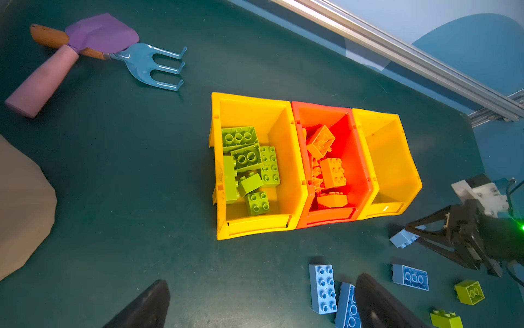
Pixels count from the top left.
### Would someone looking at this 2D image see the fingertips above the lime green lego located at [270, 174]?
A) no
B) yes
A)

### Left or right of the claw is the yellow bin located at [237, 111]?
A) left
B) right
A)

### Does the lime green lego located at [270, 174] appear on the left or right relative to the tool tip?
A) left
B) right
B)

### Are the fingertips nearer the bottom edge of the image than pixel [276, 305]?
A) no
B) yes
A)

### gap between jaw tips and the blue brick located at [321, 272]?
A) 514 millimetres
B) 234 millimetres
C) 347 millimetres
B)

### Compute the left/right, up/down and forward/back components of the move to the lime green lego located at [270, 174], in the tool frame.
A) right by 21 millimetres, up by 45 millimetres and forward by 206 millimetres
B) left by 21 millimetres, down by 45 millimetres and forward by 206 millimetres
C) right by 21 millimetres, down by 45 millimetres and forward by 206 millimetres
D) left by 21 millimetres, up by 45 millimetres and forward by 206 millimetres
C)

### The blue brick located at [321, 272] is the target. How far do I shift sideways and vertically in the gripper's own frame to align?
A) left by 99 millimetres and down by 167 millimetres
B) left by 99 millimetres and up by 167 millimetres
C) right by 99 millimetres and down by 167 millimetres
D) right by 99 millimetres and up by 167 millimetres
C)

